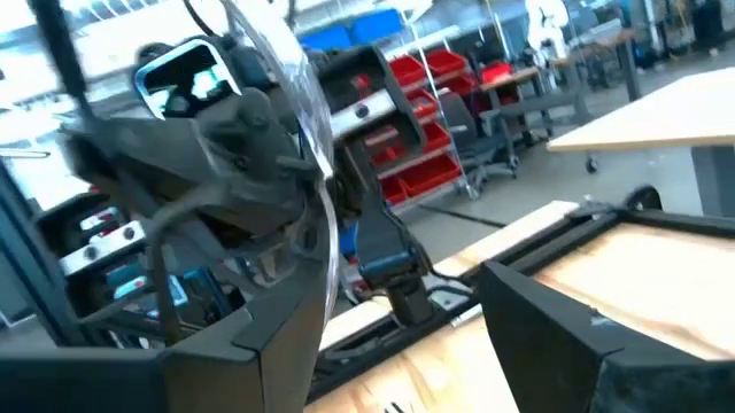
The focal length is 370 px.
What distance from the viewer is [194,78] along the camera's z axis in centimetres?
18.8

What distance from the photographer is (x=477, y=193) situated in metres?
3.740

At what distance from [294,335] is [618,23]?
4080mm

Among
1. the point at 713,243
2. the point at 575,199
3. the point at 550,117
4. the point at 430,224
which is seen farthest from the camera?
the point at 550,117

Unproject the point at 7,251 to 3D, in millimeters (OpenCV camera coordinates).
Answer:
(-356, 42, 362)

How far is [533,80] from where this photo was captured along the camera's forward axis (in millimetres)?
3688

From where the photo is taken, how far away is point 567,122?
11.902ft

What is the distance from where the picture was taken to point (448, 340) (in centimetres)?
48.6

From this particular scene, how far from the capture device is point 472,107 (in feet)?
13.017

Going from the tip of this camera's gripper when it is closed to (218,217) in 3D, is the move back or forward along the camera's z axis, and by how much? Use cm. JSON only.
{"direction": "forward", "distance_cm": 2.3}

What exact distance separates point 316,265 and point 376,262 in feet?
1.231

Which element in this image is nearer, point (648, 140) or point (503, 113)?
point (648, 140)

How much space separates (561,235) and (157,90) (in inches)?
23.58

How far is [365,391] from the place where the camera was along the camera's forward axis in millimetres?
452

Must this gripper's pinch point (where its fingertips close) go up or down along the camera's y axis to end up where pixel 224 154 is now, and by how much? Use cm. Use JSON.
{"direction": "up", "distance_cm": 3.9}

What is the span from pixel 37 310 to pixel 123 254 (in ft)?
1.014

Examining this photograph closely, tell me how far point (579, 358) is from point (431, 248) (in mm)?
2895

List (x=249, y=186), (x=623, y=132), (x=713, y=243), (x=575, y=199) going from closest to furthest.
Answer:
(x=249, y=186) → (x=713, y=243) → (x=623, y=132) → (x=575, y=199)

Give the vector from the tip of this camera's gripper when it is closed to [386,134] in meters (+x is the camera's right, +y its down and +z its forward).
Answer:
(-0.002, -0.057, 0.085)

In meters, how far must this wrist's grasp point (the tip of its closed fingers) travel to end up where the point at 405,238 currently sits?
0.370

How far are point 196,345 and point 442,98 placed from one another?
383.3cm

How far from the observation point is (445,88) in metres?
3.757

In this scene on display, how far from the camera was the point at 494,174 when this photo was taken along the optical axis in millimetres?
4140

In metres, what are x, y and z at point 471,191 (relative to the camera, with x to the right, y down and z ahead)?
(1.023, -0.180, 3.724)

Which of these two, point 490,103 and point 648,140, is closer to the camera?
point 648,140

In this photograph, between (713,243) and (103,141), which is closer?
(103,141)

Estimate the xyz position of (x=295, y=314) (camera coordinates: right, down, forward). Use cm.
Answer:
(-1.5, 2.1, 7.5)
